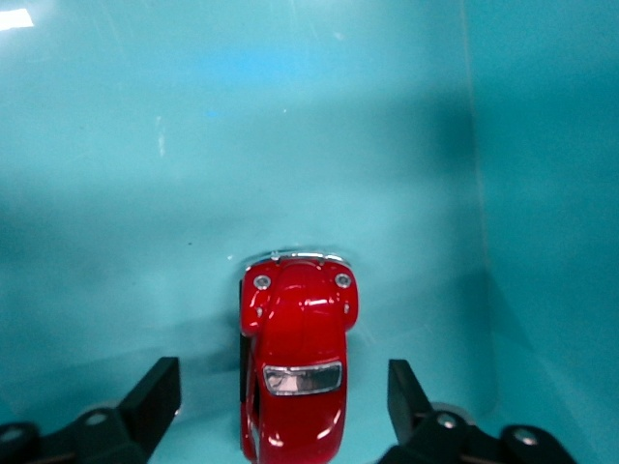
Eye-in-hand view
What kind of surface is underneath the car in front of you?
A smooth, shiny turquoise surface
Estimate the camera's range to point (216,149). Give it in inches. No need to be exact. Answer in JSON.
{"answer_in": 5}
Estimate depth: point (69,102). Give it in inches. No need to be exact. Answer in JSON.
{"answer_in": 5}
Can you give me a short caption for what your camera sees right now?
A shiny red toy car sits between two black gripper fingers.
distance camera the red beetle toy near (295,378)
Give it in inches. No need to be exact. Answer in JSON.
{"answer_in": 6}
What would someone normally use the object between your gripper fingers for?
It is normally used for play or displayed as a collectible.
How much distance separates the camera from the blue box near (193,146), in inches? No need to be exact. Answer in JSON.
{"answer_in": 5}
